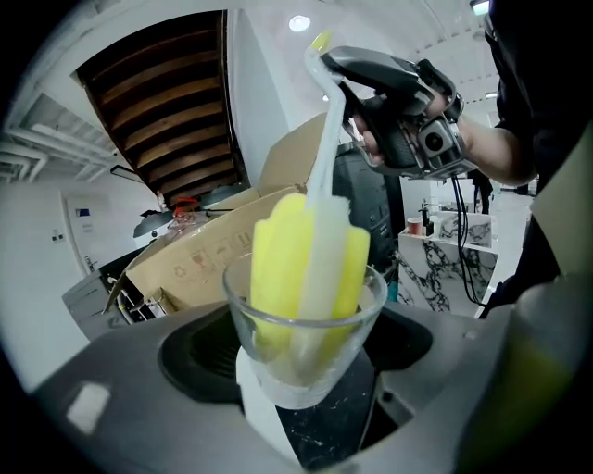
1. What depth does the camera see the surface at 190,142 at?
1162 millimetres
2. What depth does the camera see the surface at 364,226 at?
821 millimetres
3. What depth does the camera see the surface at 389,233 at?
989 millimetres
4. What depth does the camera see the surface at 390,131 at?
97 millimetres
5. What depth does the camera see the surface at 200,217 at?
589 millimetres
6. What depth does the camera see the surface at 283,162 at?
501 millimetres
